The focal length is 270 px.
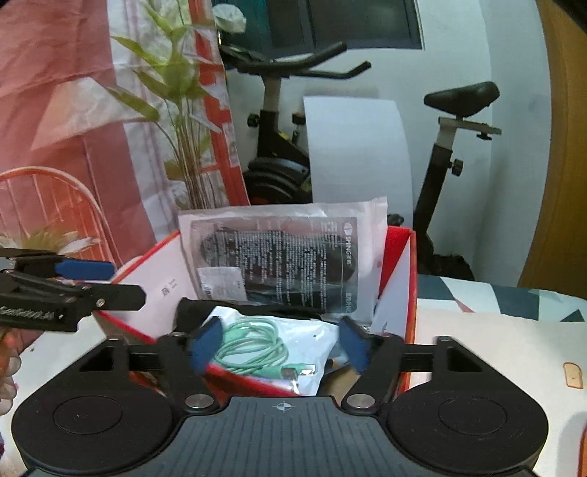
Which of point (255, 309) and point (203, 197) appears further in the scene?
point (203, 197)

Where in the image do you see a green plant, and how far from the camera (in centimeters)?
(176, 91), 60.9 centimeters

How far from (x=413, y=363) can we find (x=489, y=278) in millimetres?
1024

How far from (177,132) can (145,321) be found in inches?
21.60

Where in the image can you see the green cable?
[257, 348]

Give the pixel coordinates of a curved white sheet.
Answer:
(355,150)

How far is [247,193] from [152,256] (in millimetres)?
754

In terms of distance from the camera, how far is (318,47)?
40.09 inches

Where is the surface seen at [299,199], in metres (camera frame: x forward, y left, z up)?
(0.979, -0.070, 0.208)

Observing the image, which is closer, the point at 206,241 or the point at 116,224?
the point at 206,241

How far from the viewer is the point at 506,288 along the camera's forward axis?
0.364m

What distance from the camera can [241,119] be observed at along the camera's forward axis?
3.121ft

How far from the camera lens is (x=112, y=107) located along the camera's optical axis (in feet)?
1.519

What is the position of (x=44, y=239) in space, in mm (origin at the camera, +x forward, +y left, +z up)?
(392, 463, 36)

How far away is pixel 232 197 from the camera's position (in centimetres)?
90.7

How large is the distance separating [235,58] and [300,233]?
2.510ft

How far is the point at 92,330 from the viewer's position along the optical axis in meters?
0.400

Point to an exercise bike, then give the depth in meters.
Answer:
(268,130), 0.920 meters

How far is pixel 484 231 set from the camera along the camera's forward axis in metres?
0.920

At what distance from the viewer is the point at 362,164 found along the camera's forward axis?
84.9 cm

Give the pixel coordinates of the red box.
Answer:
[410, 279]

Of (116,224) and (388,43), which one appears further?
(388,43)

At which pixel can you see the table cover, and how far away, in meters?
(488,352), 0.268 meters
